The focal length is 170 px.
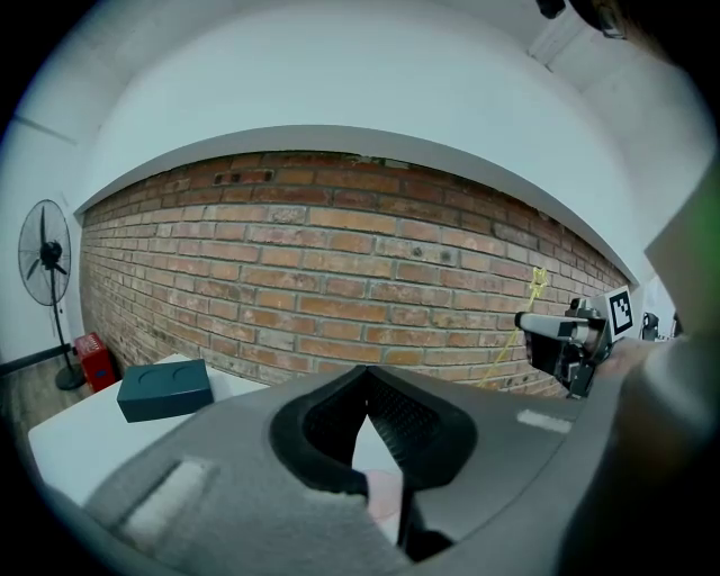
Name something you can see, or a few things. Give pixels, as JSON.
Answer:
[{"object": "cup", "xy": [388, 495]}]

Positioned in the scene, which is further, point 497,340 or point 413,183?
point 497,340

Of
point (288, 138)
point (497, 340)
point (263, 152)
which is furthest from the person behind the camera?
point (497, 340)

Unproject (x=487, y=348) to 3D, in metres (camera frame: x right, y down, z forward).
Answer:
(0.410, 0.202, 0.461)

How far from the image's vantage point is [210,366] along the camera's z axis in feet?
1.427

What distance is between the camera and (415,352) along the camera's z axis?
0.452 metres

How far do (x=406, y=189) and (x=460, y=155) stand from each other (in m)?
0.163

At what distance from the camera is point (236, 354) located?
43.6 centimetres

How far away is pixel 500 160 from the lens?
28.2cm

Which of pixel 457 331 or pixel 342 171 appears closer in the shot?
pixel 342 171

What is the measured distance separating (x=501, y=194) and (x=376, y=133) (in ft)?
1.482

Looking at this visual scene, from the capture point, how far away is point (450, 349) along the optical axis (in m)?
0.456

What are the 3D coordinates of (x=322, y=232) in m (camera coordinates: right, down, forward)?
(-0.102, -0.140, 0.423)

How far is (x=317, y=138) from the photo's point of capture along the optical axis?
1.028 ft

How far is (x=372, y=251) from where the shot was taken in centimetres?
43.2

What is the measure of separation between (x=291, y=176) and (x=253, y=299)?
364 millimetres

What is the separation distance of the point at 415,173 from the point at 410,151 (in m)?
0.097

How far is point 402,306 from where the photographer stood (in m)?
0.443
